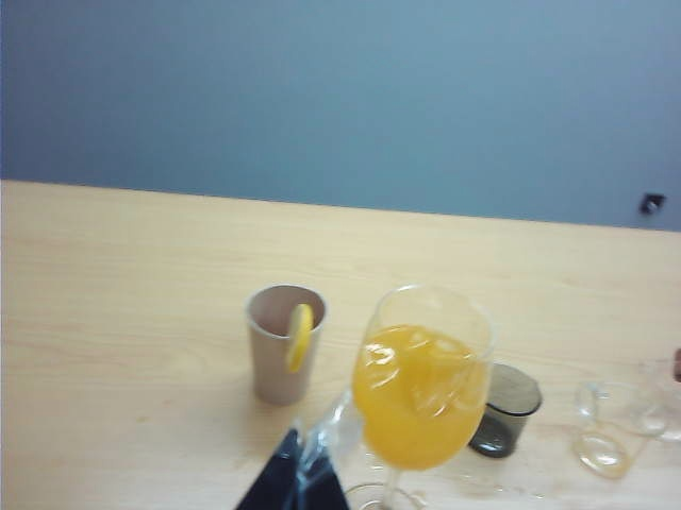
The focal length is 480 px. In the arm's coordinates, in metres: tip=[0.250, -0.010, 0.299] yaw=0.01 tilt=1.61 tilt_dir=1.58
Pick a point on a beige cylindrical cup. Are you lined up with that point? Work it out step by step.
Beige cylindrical cup: pixel (280, 387)
Where the gripper would land, going straight down: below the picture
Gap right in the picture ≈ -0.040 m
Gap up in the picture ≈ 0.263 m
Picture right, in the arm's axes = (cos(yaw), sin(yaw)) = (cos(0.01), sin(0.01)) = (1.000, 0.010)
Picture up, in the arm's axes = (-sin(yaw), cos(yaw)) = (-0.010, 1.000)
Move = gap right × picture right + gap up × picture up = -0.040 × (1.000, 0.010) + 0.263 × (-0.010, 1.000) = (-0.043, 0.263) m
Goal = tip + move = (0.250, -0.010) + (-0.043, 0.263) = (0.207, 0.253) m
Distance to move = √((-0.043)² + 0.263²) = 0.266 m
Lined up (within 0.02 m)? 0.266 ≥ 0.02, so no
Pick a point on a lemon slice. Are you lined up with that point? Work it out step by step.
Lemon slice: pixel (301, 316)
Where the gripper would land, going straight down: below the picture
Gap right in the picture ≈ -0.022 m
Gap up in the picture ≈ 0.245 m
Picture right, in the arm's axes = (cos(yaw), sin(yaw)) = (cos(0.01), sin(0.01)) = (1.000, 0.010)
Picture up, in the arm's axes = (-sin(yaw), cos(yaw)) = (-0.010, 1.000)
Move = gap right × picture right + gap up × picture up = -0.022 × (1.000, 0.010) + 0.245 × (-0.010, 1.000) = (-0.024, 0.245) m
Goal = tip + move = (0.250, -0.010) + (-0.024, 0.245) = (0.226, 0.235) m
Distance to move = √((-0.024)² + 0.245²) = 0.246 m
Lined up (within 0.02 m)? 0.246 ≥ 0.02, so no
